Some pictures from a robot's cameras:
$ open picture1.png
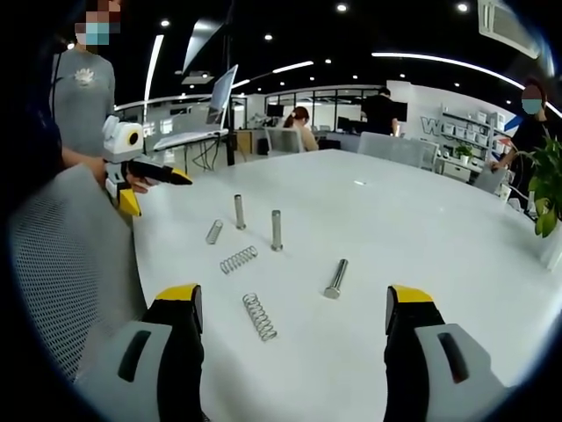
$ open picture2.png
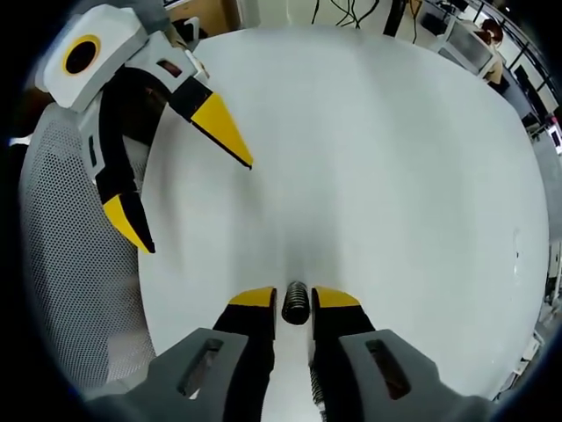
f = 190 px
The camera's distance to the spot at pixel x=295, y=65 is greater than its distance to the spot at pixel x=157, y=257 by 4.9cm.
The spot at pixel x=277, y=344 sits 12.7cm from the camera.
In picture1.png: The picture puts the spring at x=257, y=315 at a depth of 16.0cm.
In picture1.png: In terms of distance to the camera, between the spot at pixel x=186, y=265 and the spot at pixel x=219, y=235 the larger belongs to the spot at pixel x=219, y=235.
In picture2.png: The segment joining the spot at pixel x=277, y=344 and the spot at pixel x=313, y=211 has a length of 11.9cm.
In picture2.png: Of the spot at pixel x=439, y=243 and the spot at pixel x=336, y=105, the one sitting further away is the spot at pixel x=336, y=105.
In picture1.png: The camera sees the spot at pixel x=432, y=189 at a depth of 54.7cm.
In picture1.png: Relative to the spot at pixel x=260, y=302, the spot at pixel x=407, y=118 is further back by 255.2cm.
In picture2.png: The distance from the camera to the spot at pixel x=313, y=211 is 15.1cm.
